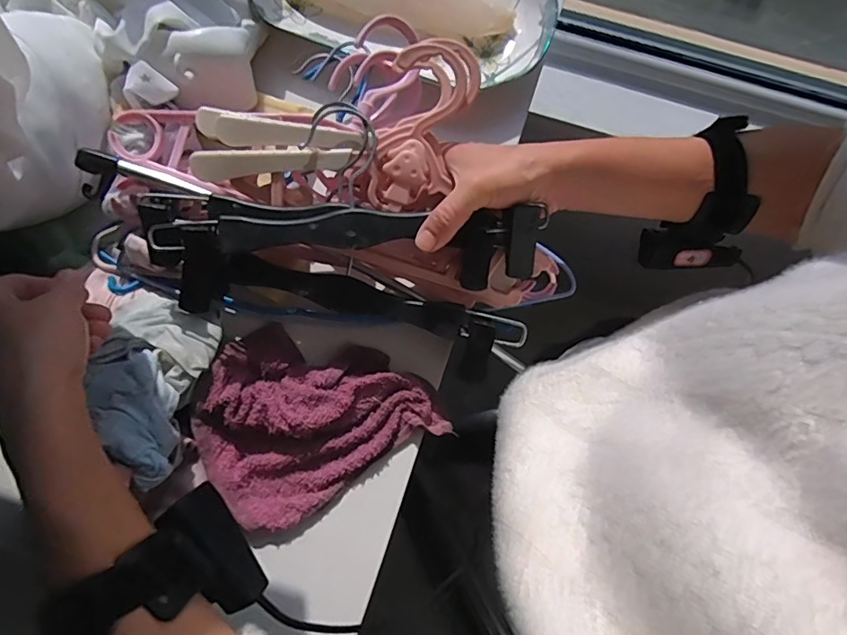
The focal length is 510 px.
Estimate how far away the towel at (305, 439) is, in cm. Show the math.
Edge pixels: (228, 506), (429, 383)
True size ≈ 19.3 cm
Apparent size = sqrt((429 - 228)^2 + (506 - 383)^2) = 236 px
Depth = focal length * true size / apparent size = 510 * 19.3 / 236 = 41.7 cm
